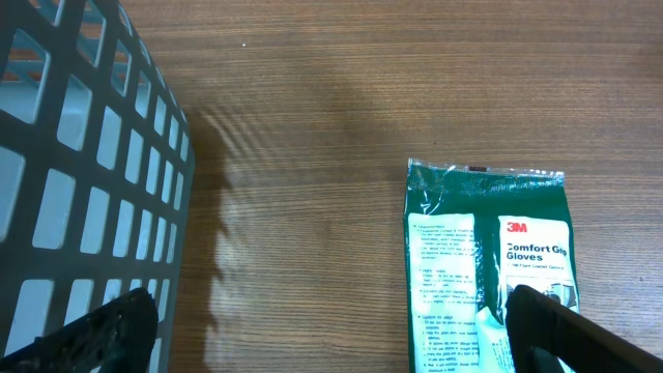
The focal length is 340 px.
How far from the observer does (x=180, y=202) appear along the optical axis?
9.79 inches

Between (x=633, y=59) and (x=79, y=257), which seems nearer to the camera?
(x=79, y=257)

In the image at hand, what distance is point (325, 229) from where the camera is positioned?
0.28m

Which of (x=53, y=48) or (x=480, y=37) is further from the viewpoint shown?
(x=480, y=37)

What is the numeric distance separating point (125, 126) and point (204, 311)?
161mm

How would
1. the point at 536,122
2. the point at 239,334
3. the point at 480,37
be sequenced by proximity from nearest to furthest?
the point at 239,334, the point at 536,122, the point at 480,37

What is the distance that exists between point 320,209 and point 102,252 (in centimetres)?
16.7

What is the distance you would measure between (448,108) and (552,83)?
4.20 inches

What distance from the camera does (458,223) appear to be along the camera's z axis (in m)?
0.27

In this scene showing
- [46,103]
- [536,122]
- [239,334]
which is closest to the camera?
[46,103]

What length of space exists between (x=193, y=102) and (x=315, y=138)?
0.398 ft

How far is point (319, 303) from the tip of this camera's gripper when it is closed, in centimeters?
17.9

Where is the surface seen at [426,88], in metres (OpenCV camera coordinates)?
(0.088, -0.093, 0.317)

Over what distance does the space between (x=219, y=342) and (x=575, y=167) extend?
1.097 ft

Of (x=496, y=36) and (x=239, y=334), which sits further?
(x=496, y=36)

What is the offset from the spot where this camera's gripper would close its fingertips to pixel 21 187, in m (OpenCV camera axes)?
(-0.097, -0.034, 0.009)

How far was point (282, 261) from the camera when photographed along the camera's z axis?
27.4 centimetres

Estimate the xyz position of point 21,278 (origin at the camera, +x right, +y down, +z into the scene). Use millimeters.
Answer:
(-98, 29, 105)

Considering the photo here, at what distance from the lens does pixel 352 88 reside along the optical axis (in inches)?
12.49

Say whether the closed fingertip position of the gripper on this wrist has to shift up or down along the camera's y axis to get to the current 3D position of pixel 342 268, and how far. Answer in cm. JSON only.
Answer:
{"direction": "down", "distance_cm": 3.2}

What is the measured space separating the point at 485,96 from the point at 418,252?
164mm

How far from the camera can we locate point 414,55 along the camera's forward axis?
32.7 cm

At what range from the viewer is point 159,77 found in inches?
8.11

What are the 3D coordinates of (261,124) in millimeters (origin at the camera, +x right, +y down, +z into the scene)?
(-65, -57, 307)

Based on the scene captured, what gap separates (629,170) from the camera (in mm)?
294

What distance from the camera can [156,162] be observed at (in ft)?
0.66

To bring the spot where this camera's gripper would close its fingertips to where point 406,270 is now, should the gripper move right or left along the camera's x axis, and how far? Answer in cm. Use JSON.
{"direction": "right", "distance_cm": 5.8}
